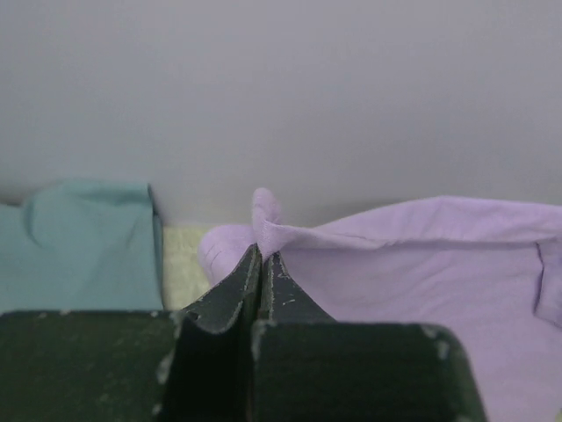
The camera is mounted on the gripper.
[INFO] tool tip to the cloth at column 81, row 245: 40.9 cm
